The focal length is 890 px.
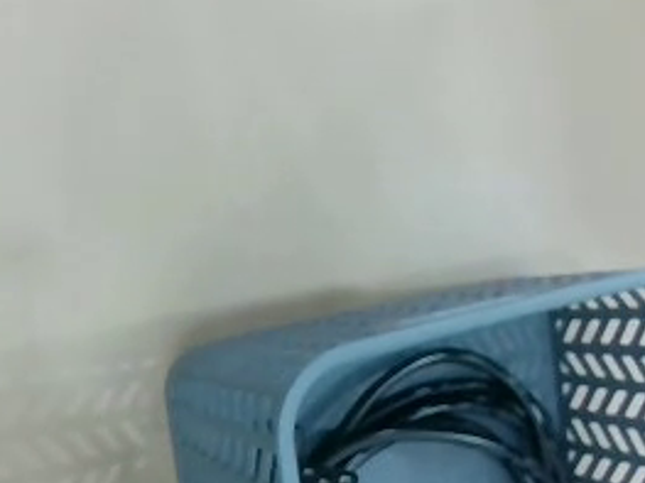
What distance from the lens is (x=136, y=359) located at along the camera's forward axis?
33.5 centimetres

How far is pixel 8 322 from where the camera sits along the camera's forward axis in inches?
12.26

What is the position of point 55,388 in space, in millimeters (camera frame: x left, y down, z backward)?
(100, 55, -323)

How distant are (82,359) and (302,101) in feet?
0.432

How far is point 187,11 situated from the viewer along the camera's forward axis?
347 millimetres

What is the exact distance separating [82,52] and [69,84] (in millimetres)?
14

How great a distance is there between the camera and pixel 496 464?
1.259 feet

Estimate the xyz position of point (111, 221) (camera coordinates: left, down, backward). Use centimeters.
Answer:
(8.0, -0.8, -33.5)

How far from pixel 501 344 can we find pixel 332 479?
0.340 feet

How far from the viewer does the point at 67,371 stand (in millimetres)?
325

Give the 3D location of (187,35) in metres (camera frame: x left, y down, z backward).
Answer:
(0.051, -0.082, -0.346)

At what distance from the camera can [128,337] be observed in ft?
1.098

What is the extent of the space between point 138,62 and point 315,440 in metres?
0.164

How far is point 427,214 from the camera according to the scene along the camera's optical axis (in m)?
0.362

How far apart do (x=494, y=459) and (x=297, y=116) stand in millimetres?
169

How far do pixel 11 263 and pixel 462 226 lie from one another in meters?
0.180

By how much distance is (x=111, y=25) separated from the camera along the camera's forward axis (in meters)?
0.336

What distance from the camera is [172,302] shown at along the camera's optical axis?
1.110 ft
